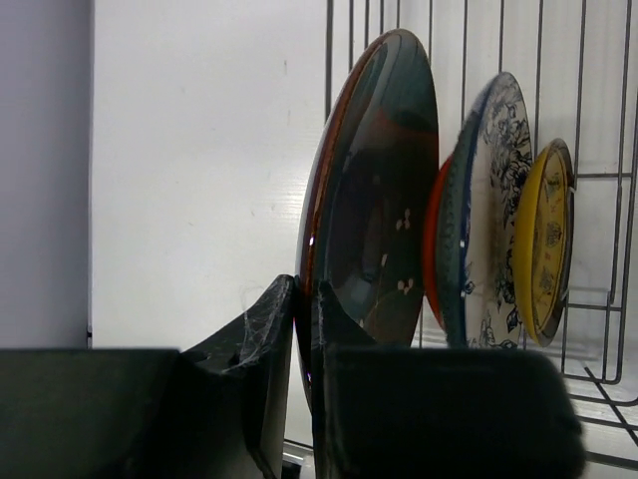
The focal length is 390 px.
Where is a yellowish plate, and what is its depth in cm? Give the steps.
Position in the image: (546, 239)
Opposite edges: (534, 341), (551, 141)
Apparent size = sqrt((551 - 534)^2 + (341 - 141)^2) = 201 px
True size: about 13.6 cm
Distance = focal length * true size / apparent size = 390 * 13.6 / 201 = 26.4 cm
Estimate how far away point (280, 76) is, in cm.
43.9
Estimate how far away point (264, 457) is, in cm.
7.5
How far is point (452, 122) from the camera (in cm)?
37.1
